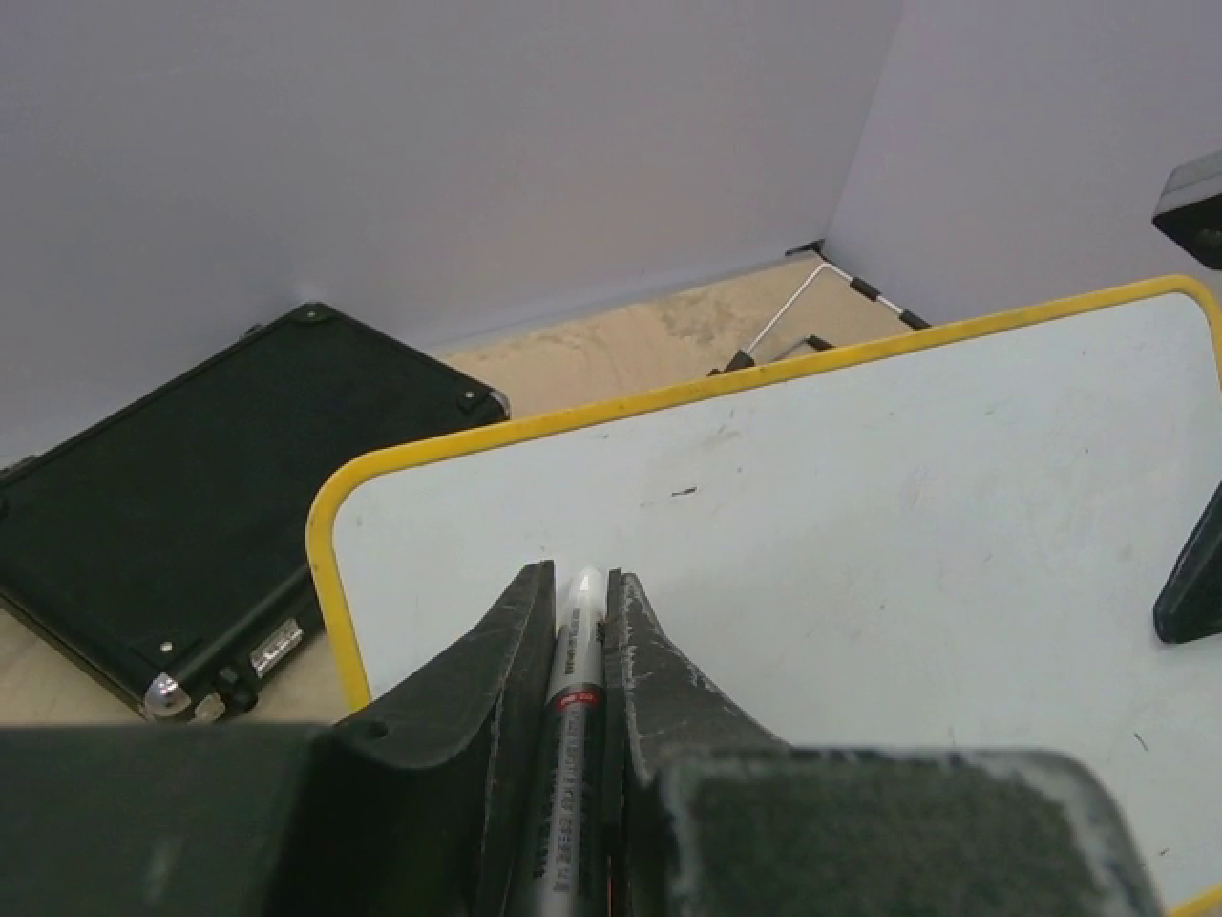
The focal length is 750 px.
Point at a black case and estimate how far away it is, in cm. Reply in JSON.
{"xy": [155, 533], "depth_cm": 43.2}
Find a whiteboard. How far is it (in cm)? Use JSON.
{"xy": [909, 539], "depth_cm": 22.7}
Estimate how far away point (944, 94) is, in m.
0.733
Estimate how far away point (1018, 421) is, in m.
0.235
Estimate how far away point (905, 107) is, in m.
0.775
